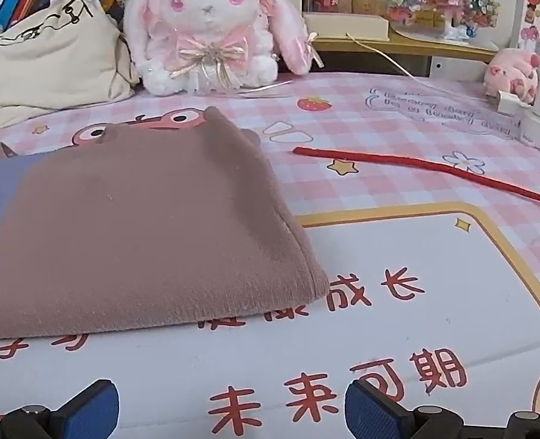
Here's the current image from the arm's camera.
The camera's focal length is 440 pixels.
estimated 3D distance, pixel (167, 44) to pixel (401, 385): 43 cm
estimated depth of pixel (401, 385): 21 cm
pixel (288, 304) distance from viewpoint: 24 cm
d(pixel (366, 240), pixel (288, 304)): 9 cm
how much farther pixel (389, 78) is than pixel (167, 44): 10 cm
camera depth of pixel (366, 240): 30 cm
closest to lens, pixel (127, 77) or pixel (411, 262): Pixel (411, 262)
